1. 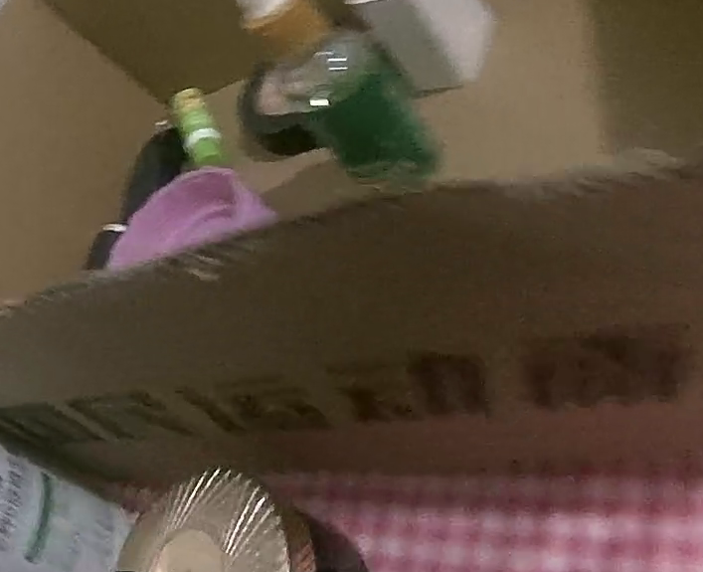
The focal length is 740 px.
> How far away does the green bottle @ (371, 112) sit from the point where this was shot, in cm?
~23.4 cm
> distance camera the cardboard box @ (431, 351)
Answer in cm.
~14.1 cm
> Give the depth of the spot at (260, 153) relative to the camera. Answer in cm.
~32.6 cm
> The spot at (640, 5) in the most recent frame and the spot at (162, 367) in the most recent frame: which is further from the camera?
The spot at (640, 5) in the most recent frame
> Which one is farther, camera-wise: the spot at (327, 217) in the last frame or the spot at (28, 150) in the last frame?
The spot at (28, 150) in the last frame
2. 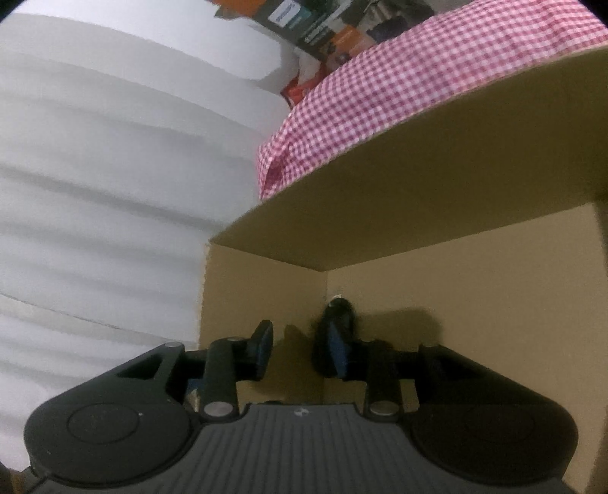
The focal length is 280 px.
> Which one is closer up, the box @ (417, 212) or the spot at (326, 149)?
The box @ (417, 212)
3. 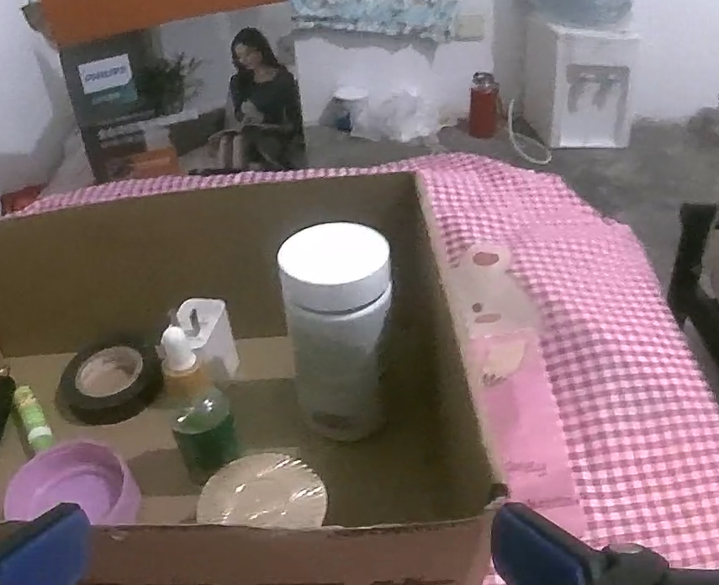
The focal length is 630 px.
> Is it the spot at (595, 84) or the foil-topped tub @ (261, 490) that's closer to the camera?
The foil-topped tub @ (261, 490)
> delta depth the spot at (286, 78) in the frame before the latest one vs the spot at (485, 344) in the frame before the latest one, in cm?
~103.2 cm
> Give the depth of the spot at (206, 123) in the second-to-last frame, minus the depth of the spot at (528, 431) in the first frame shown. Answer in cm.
91.9 cm
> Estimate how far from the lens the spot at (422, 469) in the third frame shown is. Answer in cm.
~32.8 cm
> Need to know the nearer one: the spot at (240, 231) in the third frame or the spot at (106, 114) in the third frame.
The spot at (240, 231) in the third frame
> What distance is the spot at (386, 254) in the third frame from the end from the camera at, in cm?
~11.4 cm
